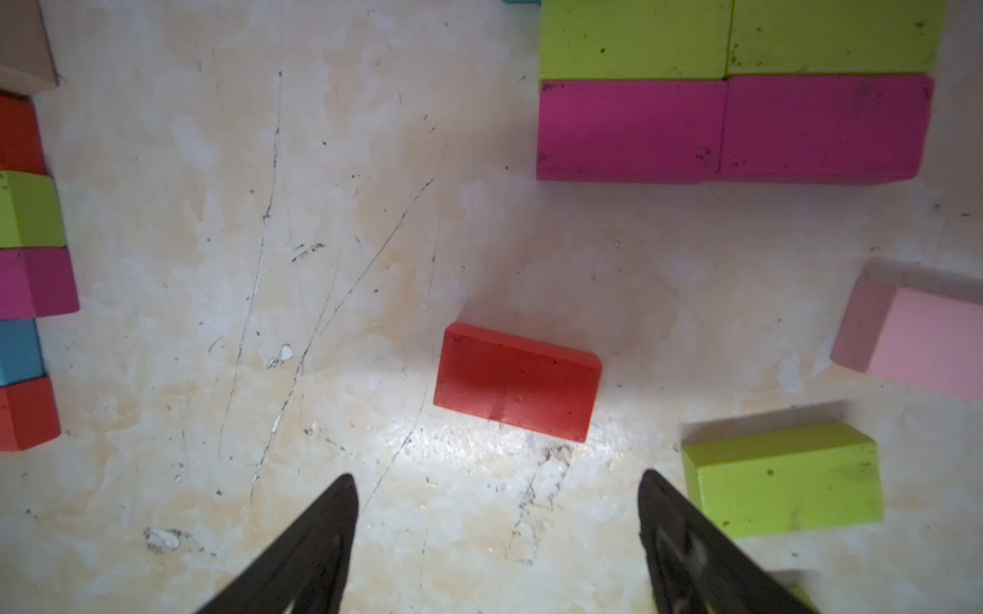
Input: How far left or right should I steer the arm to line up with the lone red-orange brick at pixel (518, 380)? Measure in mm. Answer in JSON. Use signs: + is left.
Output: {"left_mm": -9}
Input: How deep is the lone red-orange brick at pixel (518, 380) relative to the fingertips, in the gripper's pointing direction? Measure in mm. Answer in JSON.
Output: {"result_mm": 42}
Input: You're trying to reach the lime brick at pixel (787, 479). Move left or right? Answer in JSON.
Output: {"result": "right"}
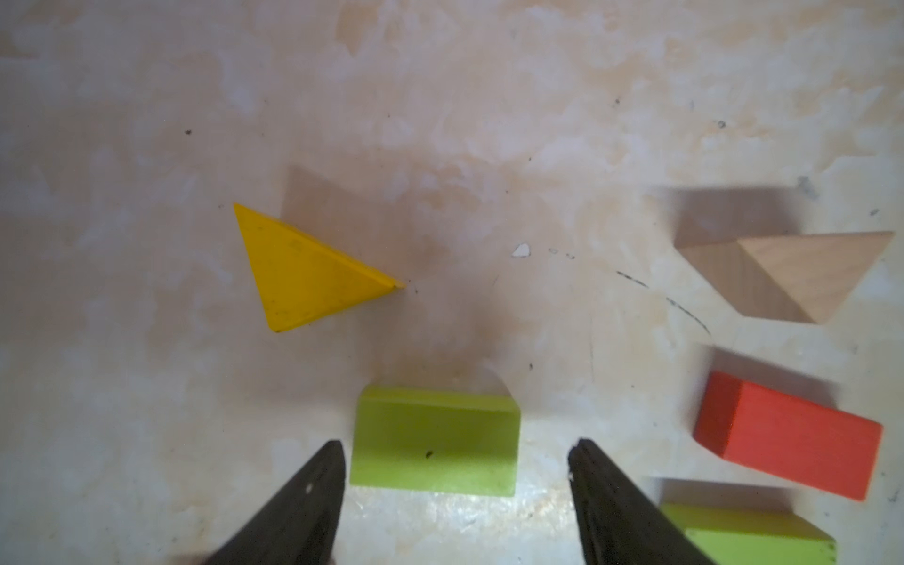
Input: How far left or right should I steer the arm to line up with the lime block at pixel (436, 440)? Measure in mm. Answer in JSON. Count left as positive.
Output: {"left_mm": 7}
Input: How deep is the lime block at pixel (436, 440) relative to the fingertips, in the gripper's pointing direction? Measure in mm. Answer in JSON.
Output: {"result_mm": 12}
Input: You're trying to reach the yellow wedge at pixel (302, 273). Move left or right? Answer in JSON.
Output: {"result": "left"}
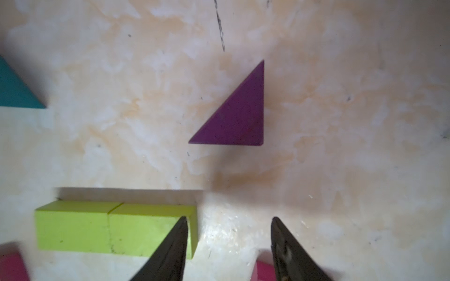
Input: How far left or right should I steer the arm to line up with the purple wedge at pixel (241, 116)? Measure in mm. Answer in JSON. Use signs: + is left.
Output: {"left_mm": -7}
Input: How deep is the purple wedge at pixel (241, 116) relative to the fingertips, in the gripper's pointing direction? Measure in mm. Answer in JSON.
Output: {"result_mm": 17}
